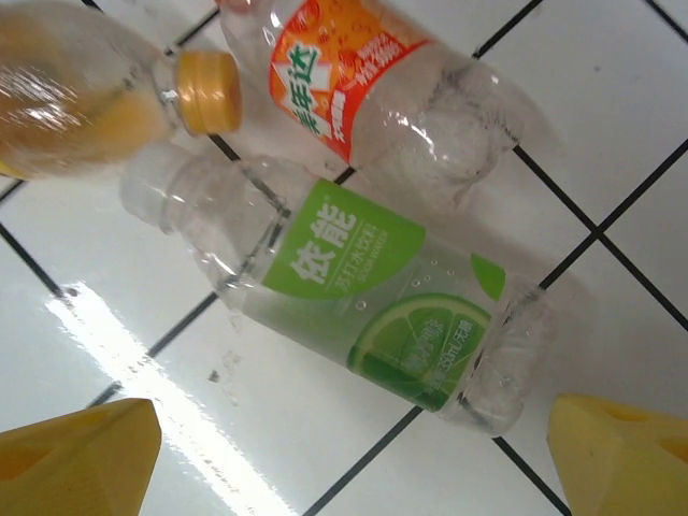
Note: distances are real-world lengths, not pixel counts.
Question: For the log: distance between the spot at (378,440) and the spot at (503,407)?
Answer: 6.9 centimeters

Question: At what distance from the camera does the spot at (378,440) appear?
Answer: 18.8 centimeters

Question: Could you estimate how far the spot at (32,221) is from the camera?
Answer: 19.2 centimeters

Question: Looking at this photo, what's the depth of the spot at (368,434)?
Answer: 18.8 centimeters

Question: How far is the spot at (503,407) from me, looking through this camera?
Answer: 13.9 centimeters

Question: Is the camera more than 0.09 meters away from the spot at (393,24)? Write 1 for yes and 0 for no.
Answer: 1

